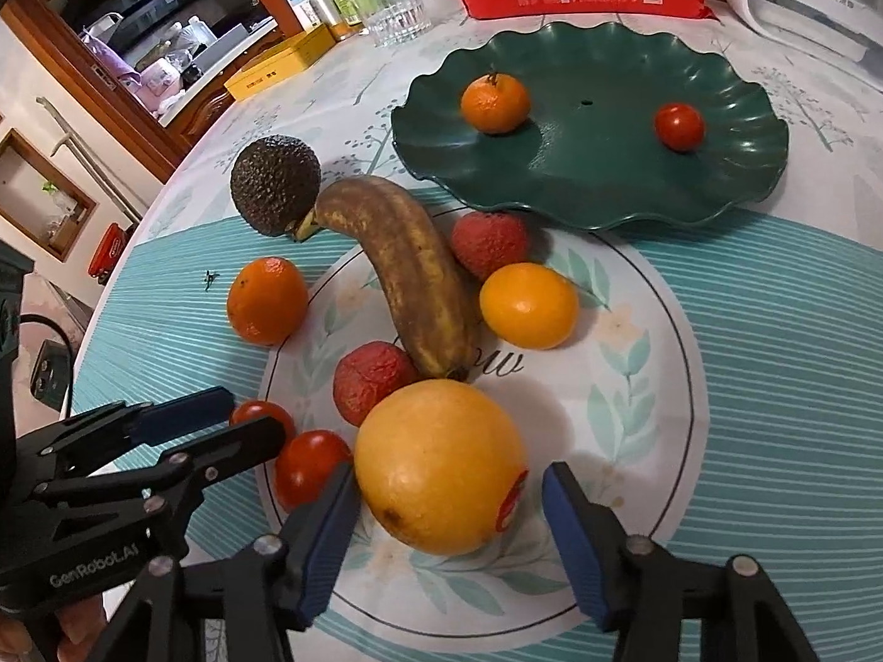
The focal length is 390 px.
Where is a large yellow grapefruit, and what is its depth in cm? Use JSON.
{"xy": [442, 462], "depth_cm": 9.6}
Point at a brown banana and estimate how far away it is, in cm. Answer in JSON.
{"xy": [435, 314], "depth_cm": 13.6}
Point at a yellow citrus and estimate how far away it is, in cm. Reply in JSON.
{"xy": [529, 306], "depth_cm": 12.8}
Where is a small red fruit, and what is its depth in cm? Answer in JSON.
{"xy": [487, 243], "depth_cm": 14.3}
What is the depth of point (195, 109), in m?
0.94
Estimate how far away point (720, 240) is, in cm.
13.9
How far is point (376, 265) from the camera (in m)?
0.16
